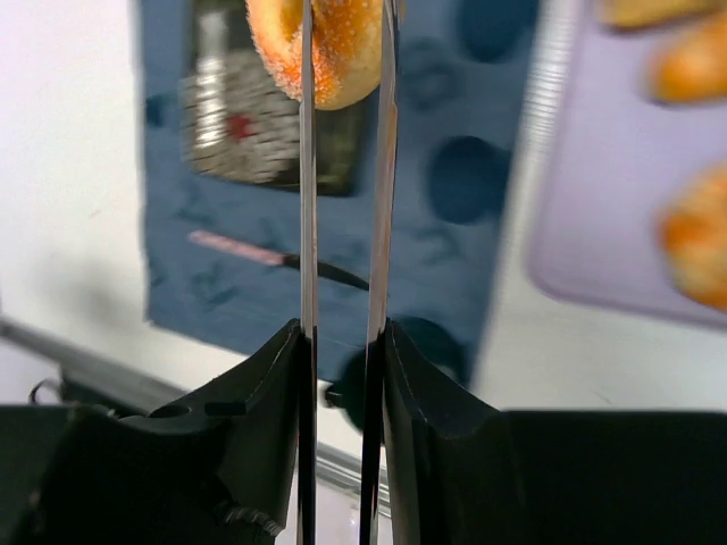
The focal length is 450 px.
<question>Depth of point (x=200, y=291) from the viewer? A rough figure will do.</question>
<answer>Roughly 52cm from the viewpoint.</answer>
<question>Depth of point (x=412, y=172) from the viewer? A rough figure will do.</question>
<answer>Roughly 38cm from the viewpoint.</answer>
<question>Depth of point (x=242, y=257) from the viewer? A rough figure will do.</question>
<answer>Roughly 48cm from the viewpoint.</answer>
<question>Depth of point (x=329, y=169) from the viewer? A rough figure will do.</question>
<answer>Roughly 40cm from the viewpoint.</answer>
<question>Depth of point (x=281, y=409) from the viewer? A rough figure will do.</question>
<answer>Roughly 10cm from the viewpoint.</answer>
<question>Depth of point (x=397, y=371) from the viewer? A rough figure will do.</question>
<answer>Roughly 10cm from the viewpoint.</answer>
